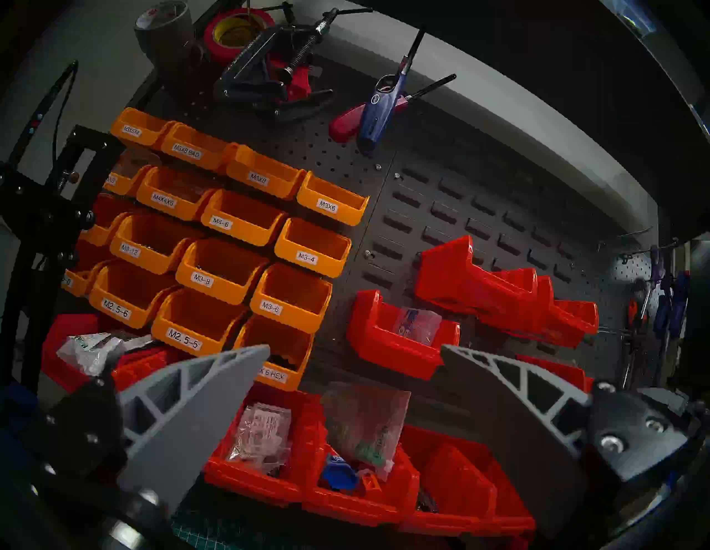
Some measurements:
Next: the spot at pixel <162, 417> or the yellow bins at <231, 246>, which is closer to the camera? The spot at pixel <162, 417>
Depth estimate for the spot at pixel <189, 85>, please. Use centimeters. Roughly 39.6 cm
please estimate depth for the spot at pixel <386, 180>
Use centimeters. Roughly 46.3 cm
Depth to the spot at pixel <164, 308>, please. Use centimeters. Roughly 31.0 cm
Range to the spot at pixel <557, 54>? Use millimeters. Roughly 414 mm
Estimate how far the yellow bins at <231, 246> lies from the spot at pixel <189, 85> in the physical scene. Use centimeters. Roughly 30.4 cm
